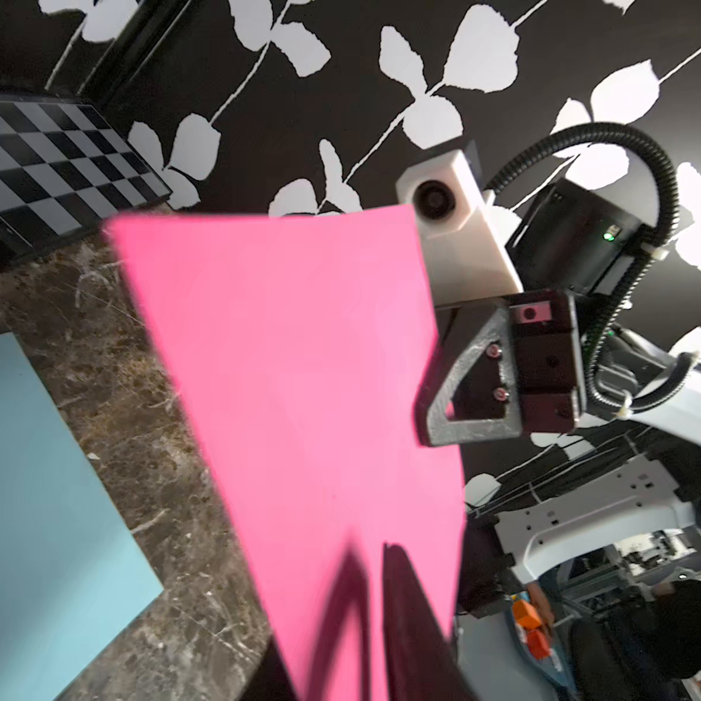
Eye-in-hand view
<question>If the gripper were to line up with the pink sheet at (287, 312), would it shift left or right?</question>
<answer>Left.</answer>
<question>From the camera's perspective on the wrist, up or down to point at the pink sheet?</question>
<answer>Up.</answer>
